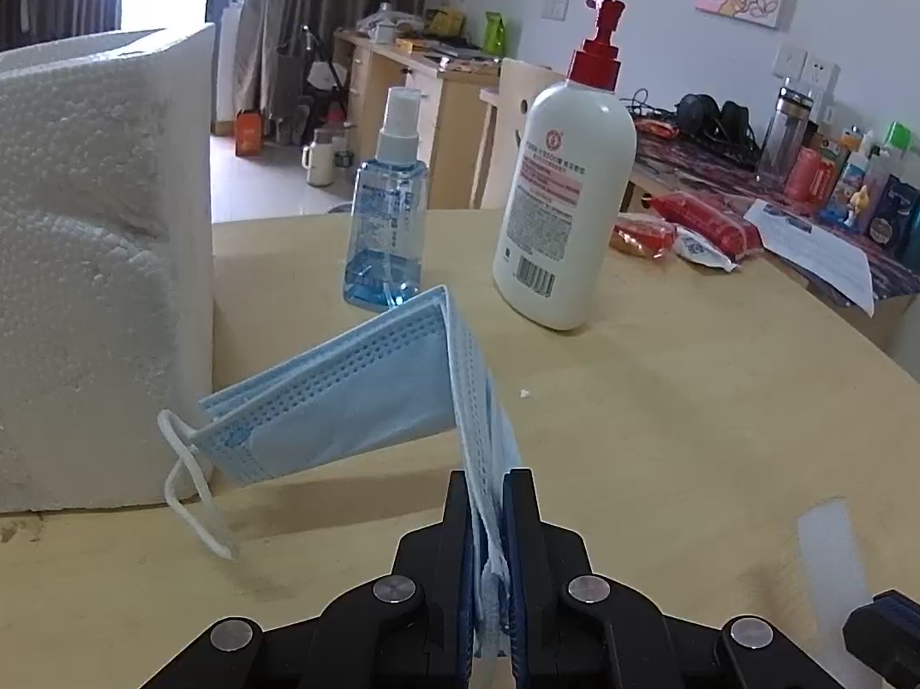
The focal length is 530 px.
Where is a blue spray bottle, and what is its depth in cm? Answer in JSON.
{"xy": [391, 184], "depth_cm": 26.8}
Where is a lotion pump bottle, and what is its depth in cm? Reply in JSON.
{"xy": [576, 153], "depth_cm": 26.4}
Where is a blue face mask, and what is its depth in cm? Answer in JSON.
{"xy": [400, 377], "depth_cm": 15.4}
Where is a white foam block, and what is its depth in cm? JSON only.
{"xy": [77, 180], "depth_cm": 9.6}
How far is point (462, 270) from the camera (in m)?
0.367
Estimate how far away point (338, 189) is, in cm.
240.7
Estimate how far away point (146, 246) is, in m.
0.118
